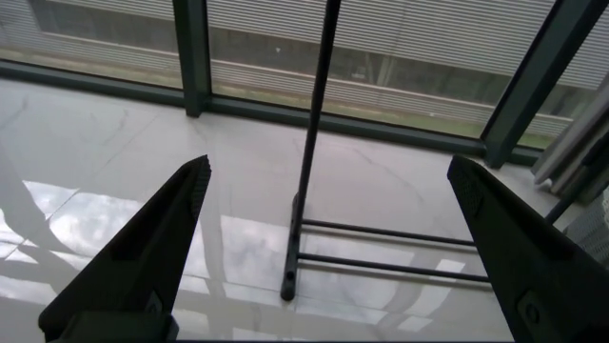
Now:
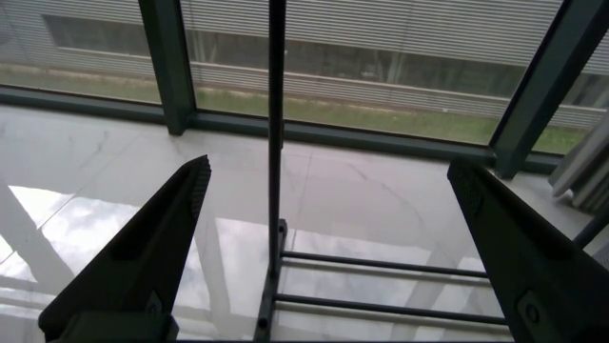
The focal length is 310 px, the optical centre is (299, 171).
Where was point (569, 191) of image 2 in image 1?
[548, 180]
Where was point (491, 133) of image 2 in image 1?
[482, 128]
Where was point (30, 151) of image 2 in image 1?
[56, 125]
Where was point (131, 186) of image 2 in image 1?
[156, 159]
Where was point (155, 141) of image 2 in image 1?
[174, 121]
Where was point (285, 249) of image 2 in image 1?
[305, 217]
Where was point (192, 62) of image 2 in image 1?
[212, 49]
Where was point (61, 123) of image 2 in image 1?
[81, 101]
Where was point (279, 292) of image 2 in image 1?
[301, 251]
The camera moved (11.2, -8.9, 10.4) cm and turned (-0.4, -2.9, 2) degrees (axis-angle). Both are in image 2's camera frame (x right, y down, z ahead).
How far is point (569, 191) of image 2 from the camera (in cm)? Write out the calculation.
Match in image 1: (548, 180)
Lens distortion: small
Corrected for the turn = (548, 180) rotated by (0.4, 2.9, -2) degrees = (575, 169)
Shift in y = 169 - 191 = -22 px
Pixels from centre = 169 - 171 = -2 px
Depth = (focal length * move down - pixels from centre * move ahead) / shift = (310 * (-8.9) - (-2) * 10.4) / (-22) = (-2759 - (-20.8)) / (-22) = -2738.2 / (-22) = 124.5 cm
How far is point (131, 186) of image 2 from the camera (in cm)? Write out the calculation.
Match in image 1: (156, 159)
Lens distortion: small
Corrected for the turn = (156, 159) rotated by (0.4, 2.9, -2) degrees = (174, 162)
Shift in x = 174 - 131 = 43 px
Pixels from centre = 174 - 299 = -125 px
Depth = (focal length * move right - pixels from centre * move ahead) / shift = (310 * 11.2 - (-125) * 10.4) / 43 = (3472 - (-1300)) / 43 = 4772 / 43 = 111.0 cm
